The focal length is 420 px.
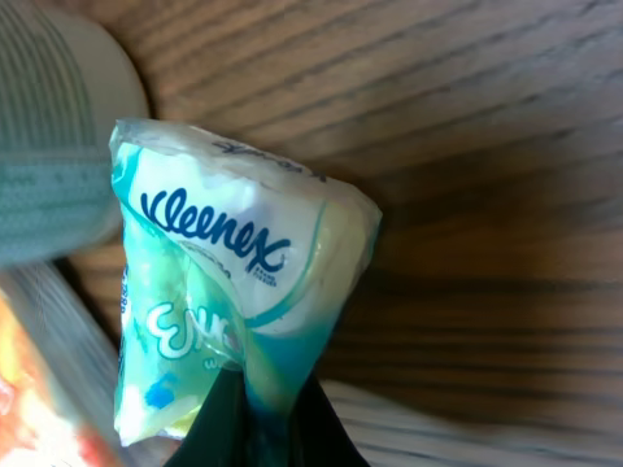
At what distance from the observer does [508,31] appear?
3.19 inches

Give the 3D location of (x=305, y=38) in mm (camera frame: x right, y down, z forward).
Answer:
(-1, -44, 94)

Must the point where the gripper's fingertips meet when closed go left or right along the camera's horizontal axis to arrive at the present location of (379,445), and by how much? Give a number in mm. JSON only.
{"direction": "right", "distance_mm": 24}

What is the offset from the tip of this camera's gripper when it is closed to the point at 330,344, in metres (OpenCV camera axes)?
(0.012, -0.007, 0.009)

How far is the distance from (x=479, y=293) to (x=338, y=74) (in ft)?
0.18

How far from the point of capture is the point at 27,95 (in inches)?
2.92

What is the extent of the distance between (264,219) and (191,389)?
42 mm

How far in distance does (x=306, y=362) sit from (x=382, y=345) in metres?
0.03

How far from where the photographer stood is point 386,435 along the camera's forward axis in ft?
0.34

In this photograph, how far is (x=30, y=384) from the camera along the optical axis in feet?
0.33

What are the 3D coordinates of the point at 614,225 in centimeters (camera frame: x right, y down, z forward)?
(5.5, -0.2, 8.1)

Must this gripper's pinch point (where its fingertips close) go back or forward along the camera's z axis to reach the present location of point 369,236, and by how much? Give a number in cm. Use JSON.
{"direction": "back", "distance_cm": 1.7}

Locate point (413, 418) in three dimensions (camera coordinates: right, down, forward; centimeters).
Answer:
(2.3, 4.3, 9.9)

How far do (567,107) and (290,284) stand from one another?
2.38 inches

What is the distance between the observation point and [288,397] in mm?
72

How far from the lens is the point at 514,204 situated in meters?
0.09

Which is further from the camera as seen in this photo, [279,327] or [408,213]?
[408,213]

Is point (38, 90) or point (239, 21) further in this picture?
point (239, 21)

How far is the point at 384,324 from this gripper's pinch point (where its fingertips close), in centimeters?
2.8

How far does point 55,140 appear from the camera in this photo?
0.08 metres

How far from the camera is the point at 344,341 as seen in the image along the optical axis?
10.2 cm

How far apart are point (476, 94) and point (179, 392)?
0.279 feet

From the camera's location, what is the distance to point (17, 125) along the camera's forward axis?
7.2 cm

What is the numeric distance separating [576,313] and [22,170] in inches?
4.30
